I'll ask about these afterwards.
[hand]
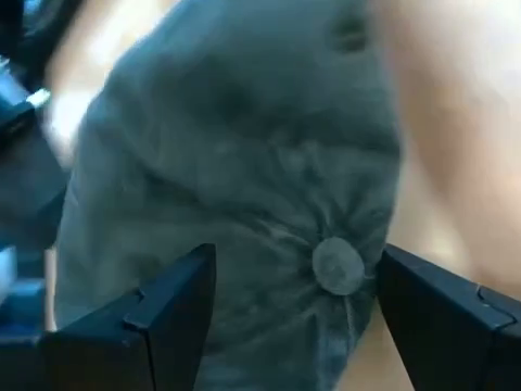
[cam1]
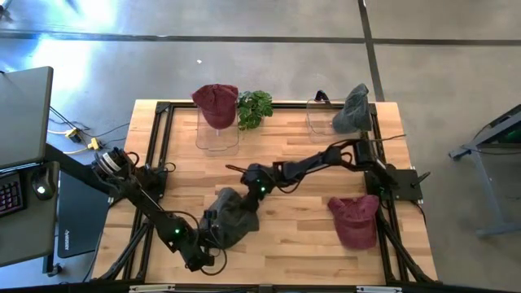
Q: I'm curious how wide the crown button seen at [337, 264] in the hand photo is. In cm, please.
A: I'd put it at 1.8 centimeters.
